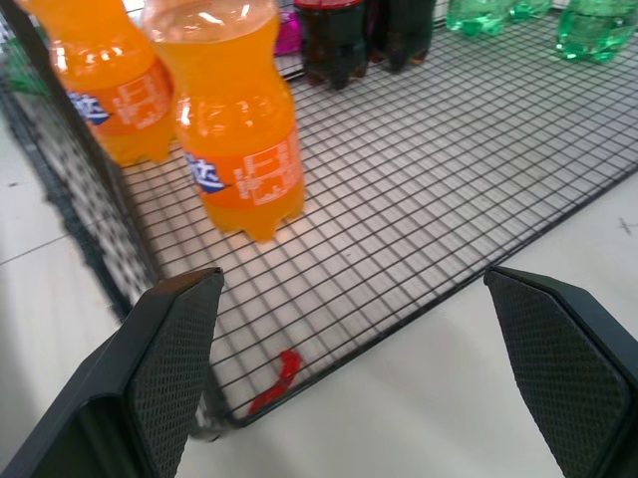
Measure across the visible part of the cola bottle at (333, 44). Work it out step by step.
Actual size ~ 5.3 cm
Edge pixels: (302, 45), (366, 43)
Size in pixels = sqrt((366 - 302)**2 + (45 - 43)**2) = 64 px
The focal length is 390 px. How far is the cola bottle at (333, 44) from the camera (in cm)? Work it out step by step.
Distance = focal length * actual size / size in pixels = 390 * 5.3 / 64 = 32.3 cm
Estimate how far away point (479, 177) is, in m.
0.265
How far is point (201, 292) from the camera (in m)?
0.090
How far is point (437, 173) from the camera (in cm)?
27.1
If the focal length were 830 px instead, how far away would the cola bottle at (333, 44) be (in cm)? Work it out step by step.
Distance = focal length * actual size / size in pixels = 830 * 5.3 / 64 = 68.7 cm
